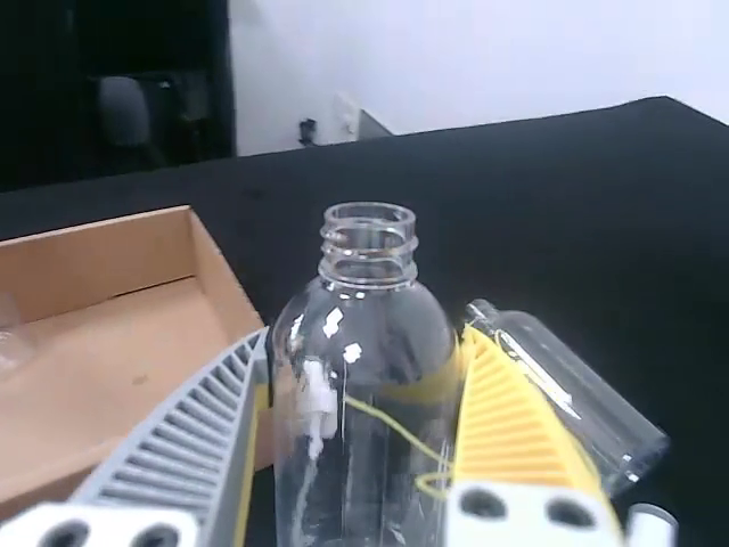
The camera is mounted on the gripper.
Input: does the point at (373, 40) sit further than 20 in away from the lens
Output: Yes
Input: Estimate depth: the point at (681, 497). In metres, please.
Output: 0.248 m
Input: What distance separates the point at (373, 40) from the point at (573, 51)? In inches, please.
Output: 19.7 in
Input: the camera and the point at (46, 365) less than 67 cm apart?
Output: Yes
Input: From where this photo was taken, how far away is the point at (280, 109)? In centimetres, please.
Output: 149.0 cm
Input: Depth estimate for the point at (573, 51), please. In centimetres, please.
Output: 73.5 cm
